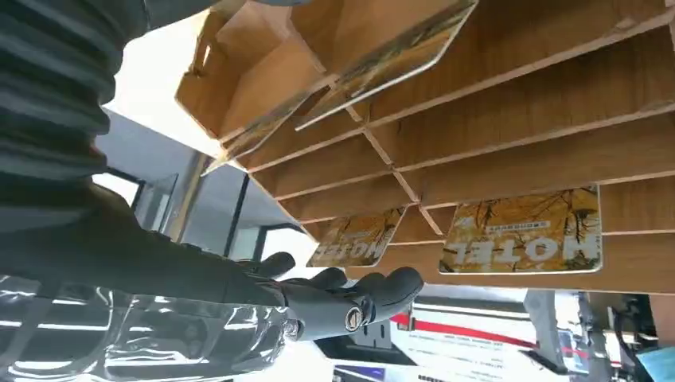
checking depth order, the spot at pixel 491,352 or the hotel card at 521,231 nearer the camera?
the hotel card at 521,231
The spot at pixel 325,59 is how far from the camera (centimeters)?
14.2cm
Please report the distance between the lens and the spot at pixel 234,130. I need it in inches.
7.9in
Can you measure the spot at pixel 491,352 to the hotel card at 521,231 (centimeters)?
769.2cm
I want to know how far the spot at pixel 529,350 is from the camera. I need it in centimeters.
279.8cm
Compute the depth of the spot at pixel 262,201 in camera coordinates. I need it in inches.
118.2in
